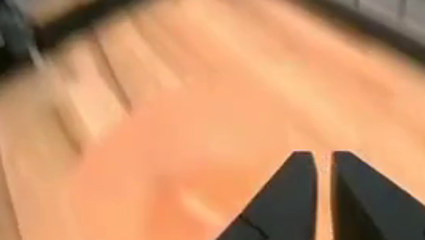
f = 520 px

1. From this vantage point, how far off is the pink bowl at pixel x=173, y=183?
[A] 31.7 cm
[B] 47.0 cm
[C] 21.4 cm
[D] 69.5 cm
B
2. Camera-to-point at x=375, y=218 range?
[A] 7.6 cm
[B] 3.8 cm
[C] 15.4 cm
A
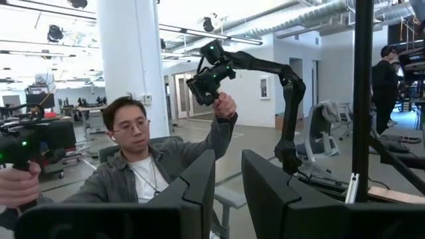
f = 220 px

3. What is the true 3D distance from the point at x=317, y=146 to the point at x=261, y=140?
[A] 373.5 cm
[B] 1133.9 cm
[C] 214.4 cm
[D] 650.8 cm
C
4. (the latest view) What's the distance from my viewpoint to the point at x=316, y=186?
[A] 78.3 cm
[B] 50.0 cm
A
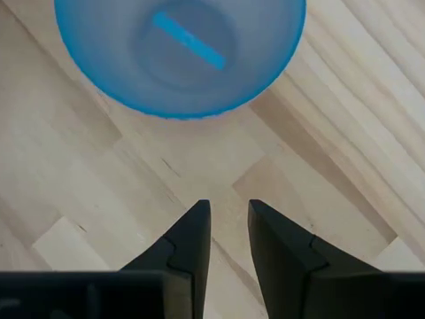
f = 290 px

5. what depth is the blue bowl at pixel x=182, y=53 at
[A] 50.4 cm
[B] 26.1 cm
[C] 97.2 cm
B
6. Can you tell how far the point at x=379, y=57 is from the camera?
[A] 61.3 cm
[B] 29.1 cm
B
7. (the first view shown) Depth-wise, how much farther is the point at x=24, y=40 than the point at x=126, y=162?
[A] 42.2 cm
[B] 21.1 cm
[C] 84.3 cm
B
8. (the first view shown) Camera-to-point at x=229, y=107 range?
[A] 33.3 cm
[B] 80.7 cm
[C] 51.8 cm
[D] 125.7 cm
C
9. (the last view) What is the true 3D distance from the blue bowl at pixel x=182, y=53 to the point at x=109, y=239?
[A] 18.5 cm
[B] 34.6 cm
A
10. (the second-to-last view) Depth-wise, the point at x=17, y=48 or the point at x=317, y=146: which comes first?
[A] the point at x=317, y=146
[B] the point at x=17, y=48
A
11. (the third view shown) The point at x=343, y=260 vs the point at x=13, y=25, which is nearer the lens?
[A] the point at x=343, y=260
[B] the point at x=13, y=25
A
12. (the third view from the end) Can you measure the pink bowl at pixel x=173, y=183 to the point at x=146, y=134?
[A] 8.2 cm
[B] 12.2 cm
A
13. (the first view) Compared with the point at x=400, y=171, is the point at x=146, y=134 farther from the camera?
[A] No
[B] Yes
B
